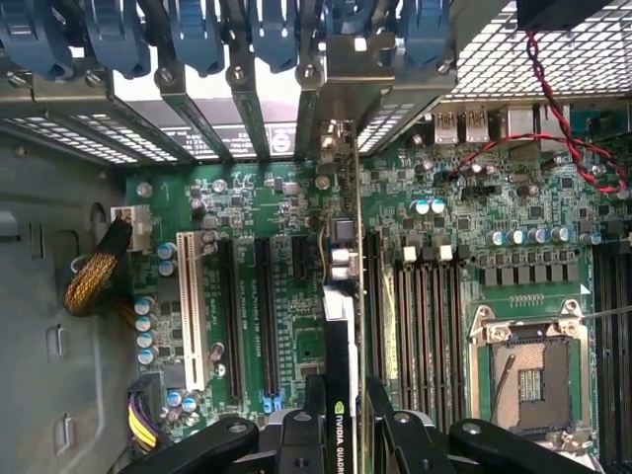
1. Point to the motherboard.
(x=247, y=207)
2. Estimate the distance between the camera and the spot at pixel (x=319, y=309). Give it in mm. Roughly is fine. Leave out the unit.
226
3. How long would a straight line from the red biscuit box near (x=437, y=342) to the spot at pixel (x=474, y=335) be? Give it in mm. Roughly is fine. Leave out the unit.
Not found
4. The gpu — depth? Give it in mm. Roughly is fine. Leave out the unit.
137
